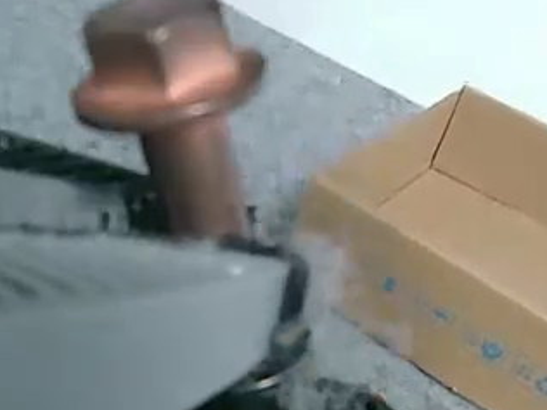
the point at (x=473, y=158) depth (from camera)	41 cm
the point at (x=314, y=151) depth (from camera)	43 cm
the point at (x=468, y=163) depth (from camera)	41 cm
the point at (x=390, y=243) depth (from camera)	28 cm
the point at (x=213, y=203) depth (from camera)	9 cm
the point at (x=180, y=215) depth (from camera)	9 cm
